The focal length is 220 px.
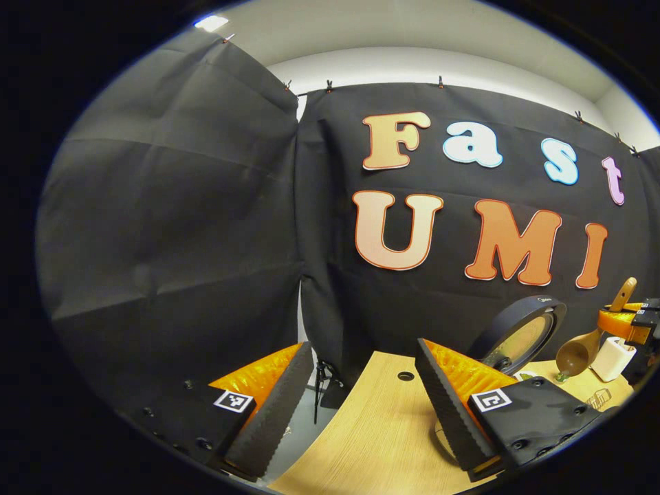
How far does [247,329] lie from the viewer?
66.5 centimetres

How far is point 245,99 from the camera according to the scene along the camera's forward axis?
56.3 centimetres

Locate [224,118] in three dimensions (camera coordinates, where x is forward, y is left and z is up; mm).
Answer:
(512, 345, 444)

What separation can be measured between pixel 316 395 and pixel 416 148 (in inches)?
61.48

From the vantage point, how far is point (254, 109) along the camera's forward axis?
621mm

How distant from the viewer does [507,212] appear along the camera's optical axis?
1.810ft

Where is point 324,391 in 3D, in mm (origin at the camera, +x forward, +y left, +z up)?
(1117, 73, -1029)

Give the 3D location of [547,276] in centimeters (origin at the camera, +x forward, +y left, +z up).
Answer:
(49.0, -77.0, -11.6)

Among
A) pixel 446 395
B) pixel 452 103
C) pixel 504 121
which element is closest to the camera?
pixel 446 395

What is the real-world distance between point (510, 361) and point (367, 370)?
0.496 m

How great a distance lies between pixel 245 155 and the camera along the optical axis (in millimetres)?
632

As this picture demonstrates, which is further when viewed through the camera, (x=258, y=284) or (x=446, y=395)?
(x=258, y=284)

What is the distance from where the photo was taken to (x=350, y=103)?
2.620 feet

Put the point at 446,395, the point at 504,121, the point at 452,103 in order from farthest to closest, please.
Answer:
the point at 452,103 > the point at 504,121 > the point at 446,395

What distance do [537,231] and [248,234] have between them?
0.988 m

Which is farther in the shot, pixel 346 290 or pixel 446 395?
pixel 346 290

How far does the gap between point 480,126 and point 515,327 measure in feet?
2.705

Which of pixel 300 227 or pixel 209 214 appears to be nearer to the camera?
pixel 209 214

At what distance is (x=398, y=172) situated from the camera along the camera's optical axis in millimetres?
725

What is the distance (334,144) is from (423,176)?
0.410m

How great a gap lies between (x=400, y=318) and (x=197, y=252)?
0.748 metres

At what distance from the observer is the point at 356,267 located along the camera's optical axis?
0.866 m

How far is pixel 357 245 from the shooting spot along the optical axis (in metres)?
0.826
